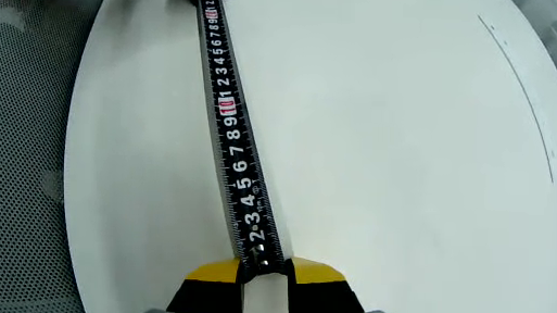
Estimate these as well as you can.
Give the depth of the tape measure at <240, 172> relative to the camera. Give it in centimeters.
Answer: 13.1
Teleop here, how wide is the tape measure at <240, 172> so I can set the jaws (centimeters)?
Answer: 2.4
